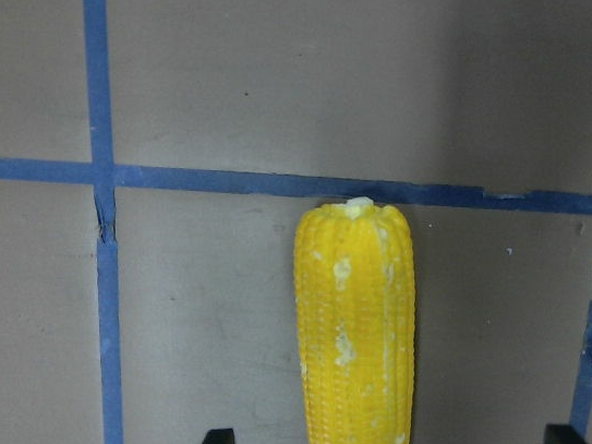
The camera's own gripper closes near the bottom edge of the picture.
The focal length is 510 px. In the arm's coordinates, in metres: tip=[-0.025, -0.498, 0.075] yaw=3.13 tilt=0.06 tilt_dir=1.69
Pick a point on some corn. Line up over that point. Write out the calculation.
Corn: at (354, 260)
Going straight down, the gripper lands at: (376, 379)
Error right in the picture ≈ -0.008 m
Error up in the picture ≈ 0.050 m
Picture right, in the arm's axes = (cos(yaw), sin(yaw)) = (cos(3.13), sin(3.13)) = (-1.000, 0.012)
Picture up, in the arm's axes = (-sin(yaw), cos(yaw)) = (-0.012, -1.000)
Move = error right × picture right + error up × picture up = -0.008 × (-1.000, 0.012) + 0.050 × (-0.012, -1.000) = (0.007, -0.050) m
Target = tip + move = (-0.025, -0.498) + (0.007, -0.050) = (-0.018, -0.548) m
Distance to move = √(0.007² + (-0.050)²) = 0.050 m
Already lined up (within 0.02 m)? 0.050 ≥ 0.02, so no
